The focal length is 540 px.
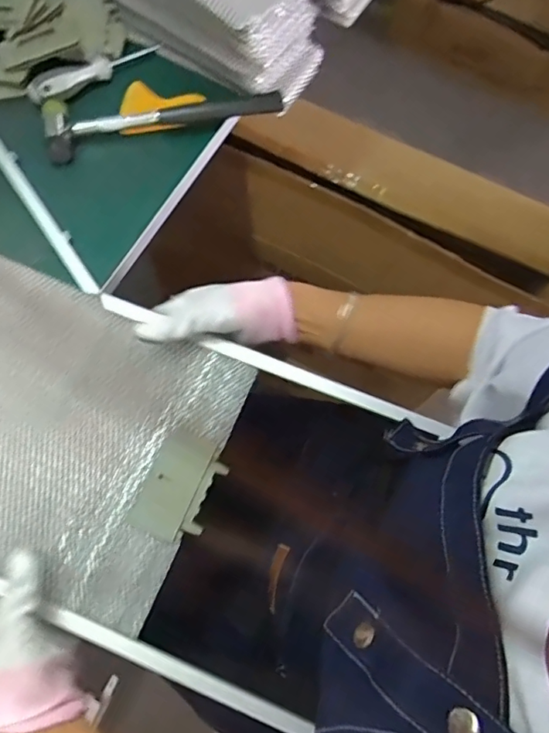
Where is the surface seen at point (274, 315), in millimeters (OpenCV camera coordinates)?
(0, -44, 461)

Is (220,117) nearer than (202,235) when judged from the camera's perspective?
Yes

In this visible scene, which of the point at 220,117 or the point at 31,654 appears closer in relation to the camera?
the point at 31,654

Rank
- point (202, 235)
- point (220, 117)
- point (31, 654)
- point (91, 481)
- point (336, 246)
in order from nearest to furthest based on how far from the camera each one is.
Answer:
point (31, 654) < point (91, 481) < point (220, 117) < point (336, 246) < point (202, 235)

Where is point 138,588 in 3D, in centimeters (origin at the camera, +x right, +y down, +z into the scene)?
(-10.5, 17.1, 41.4)

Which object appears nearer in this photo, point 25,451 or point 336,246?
point 25,451

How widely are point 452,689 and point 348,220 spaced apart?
20.24 inches

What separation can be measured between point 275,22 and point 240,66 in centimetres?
5.4

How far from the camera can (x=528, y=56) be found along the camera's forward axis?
4.728ft

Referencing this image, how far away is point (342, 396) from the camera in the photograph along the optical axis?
0.457 m

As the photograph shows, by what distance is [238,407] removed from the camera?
1.514ft

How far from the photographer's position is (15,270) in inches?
19.41

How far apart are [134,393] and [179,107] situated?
0.988ft

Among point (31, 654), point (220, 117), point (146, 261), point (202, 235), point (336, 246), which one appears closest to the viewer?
point (31, 654)

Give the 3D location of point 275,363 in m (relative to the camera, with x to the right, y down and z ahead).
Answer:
(0.001, -0.003, 0.467)

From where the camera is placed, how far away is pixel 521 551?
283mm

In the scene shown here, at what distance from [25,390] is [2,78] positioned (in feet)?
1.120

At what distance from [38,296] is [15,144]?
183 millimetres

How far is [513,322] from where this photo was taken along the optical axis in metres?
0.432

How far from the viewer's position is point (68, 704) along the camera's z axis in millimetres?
360

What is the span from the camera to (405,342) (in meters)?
0.468

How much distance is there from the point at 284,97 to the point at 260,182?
0.353 ft

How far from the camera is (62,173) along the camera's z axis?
562 mm
